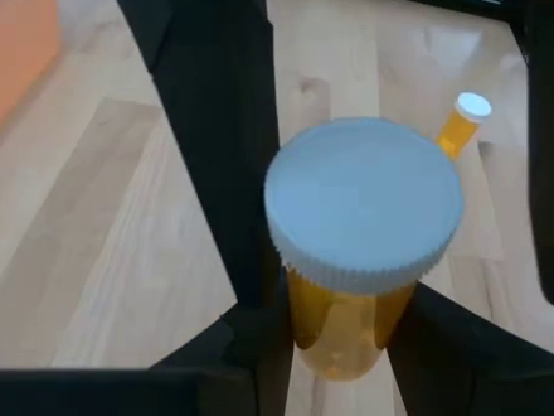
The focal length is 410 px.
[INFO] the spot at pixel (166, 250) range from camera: 26.5cm
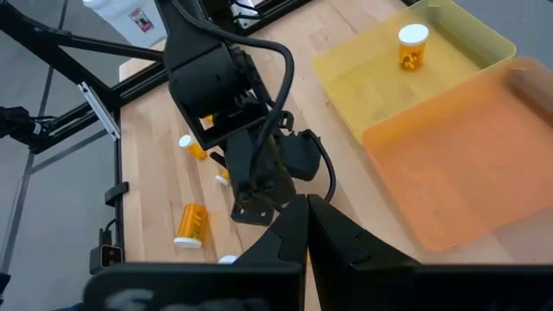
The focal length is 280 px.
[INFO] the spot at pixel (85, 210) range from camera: 182.5cm
